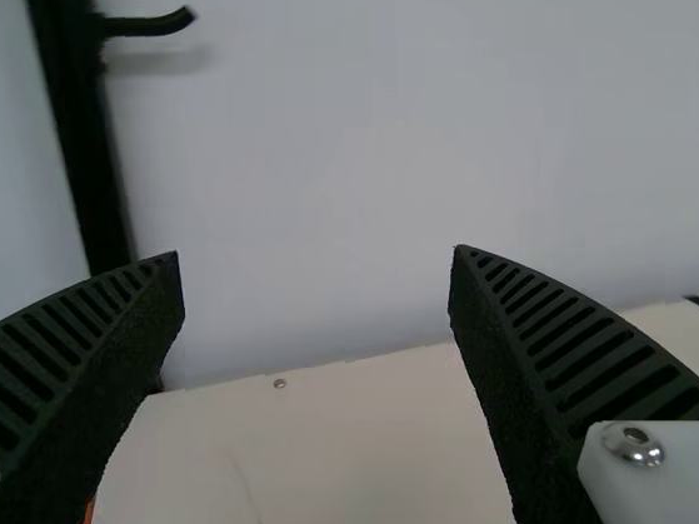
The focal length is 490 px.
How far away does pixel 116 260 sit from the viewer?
19.86 inches

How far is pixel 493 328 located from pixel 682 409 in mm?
35

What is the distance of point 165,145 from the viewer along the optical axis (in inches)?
20.09

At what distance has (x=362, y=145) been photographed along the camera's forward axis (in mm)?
562

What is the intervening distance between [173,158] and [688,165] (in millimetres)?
679

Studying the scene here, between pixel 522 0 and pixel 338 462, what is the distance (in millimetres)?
538

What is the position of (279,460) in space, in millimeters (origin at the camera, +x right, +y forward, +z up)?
(-64, 445, -182)

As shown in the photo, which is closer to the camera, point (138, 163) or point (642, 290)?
point (138, 163)

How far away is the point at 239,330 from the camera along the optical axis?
59.1cm

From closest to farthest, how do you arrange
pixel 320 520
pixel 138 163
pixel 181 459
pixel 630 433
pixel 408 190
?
1. pixel 630 433
2. pixel 320 520
3. pixel 181 459
4. pixel 138 163
5. pixel 408 190

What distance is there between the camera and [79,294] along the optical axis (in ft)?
0.35

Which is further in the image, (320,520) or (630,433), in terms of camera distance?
(320,520)

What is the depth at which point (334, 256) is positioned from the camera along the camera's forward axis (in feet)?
1.95

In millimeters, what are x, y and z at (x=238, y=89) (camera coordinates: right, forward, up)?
(-118, 512, 182)

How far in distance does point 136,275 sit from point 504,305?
85 mm

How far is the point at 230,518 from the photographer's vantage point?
39.3 cm

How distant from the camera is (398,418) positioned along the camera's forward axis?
0.49 meters

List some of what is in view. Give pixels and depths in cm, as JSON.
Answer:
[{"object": "hook", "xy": [151, 25], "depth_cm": 45.5}]
